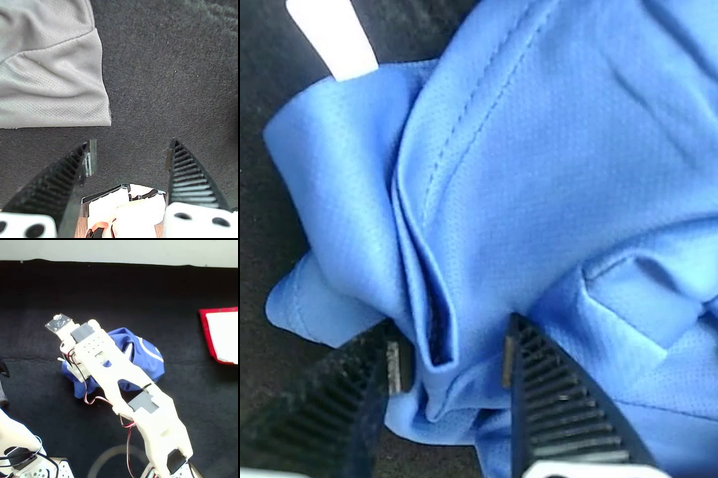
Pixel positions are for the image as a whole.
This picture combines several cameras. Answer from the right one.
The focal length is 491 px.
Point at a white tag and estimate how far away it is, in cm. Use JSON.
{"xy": [332, 38], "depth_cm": 13.5}
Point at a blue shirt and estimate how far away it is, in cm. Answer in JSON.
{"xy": [592, 162], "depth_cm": 12.3}
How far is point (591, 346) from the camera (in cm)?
12.8
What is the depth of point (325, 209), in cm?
11.8
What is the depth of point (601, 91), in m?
0.12
